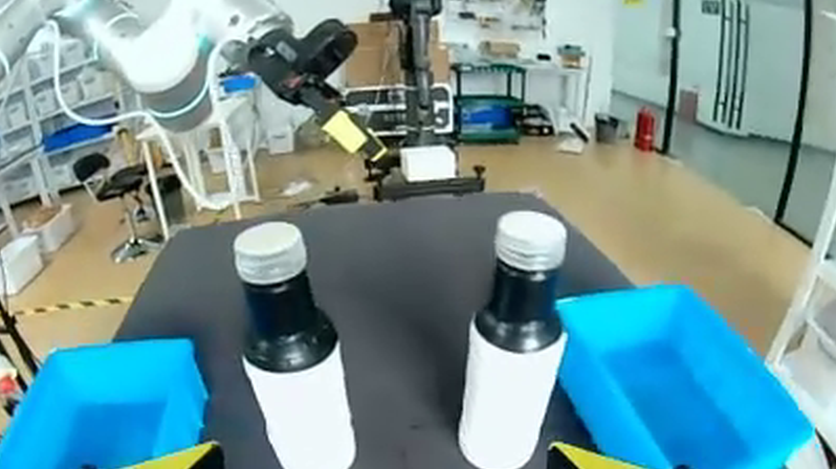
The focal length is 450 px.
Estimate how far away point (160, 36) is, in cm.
42.2
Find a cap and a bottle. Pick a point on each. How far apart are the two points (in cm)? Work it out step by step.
Cap: at (529, 237), depth ≈ 23.6 cm
Bottle: at (516, 346), depth ≈ 26.0 cm
Difference across the image ≈ 6.2 cm
Depth difference = 26.0 - 23.6 = 2.4 cm
Straight-line distance = √(difference across the image² + depth difference²) = √(6.2² + 2.4²) = 6.6 cm
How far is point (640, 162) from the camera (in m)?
3.444
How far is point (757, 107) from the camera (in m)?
2.455
